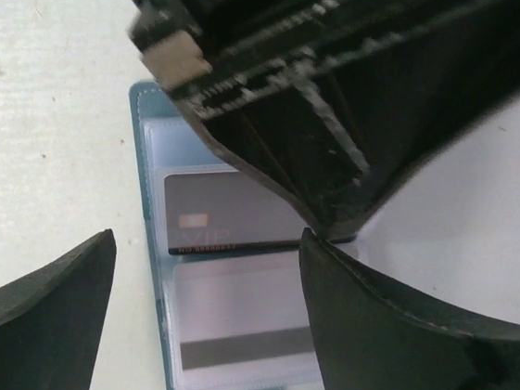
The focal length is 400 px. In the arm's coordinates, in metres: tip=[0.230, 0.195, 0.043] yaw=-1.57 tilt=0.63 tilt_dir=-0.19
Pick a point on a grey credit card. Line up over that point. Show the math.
Grey credit card: at (227, 215)
Spot straight below the gripper: (199, 220)
Offset right in the picture ≈ 0.012 m
Offset up in the picture ≈ 0.002 m
Picture right, in the arm's axes = (cos(yaw), sin(yaw)) = (cos(-1.57), sin(-1.57)) = (0.001, -1.000)
Picture up, in the arm's axes = (-sin(yaw), cos(yaw)) = (1.000, 0.001)
Move = offset right · picture right + offset up · picture up = 0.012 · (0.001, -1.000) + 0.002 · (1.000, 0.001) = (0.002, -0.012) m
Target = tip + move = (0.230, 0.195) + (0.002, -0.012) = (0.232, 0.183) m
Length of the move = √(0.002² + (-0.012)²) = 0.012 m
Lined up to begin with (within 0.02 m)? 0.012 < 0.02, so yes
